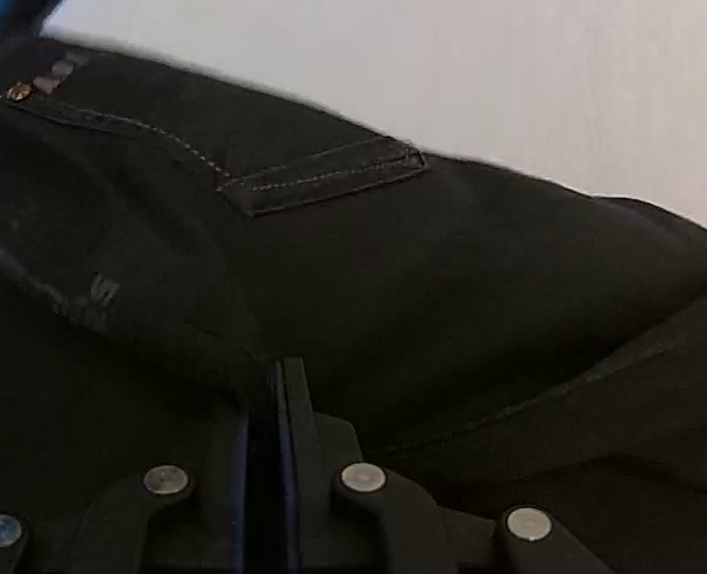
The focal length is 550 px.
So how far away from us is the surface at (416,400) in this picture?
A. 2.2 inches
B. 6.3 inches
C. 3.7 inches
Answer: B
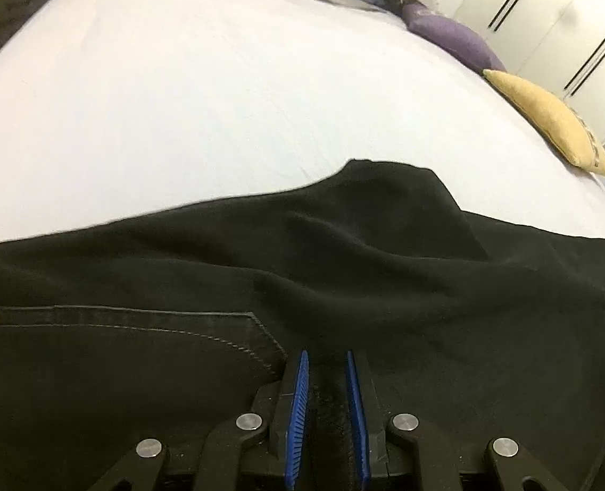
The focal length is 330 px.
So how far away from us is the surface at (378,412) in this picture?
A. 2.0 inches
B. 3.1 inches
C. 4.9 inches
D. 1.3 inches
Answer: B
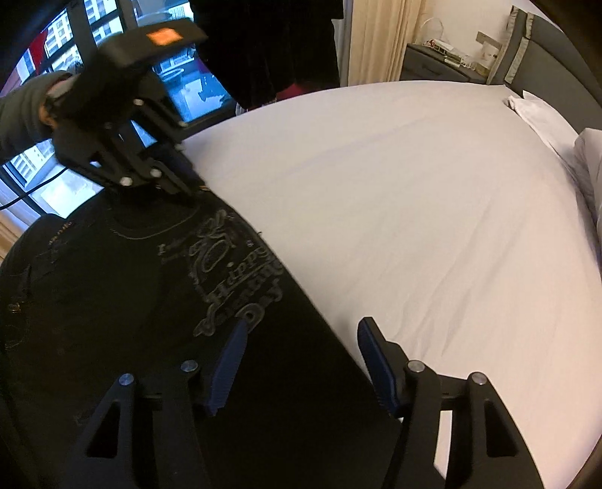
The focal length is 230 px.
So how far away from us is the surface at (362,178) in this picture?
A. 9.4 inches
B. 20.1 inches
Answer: A
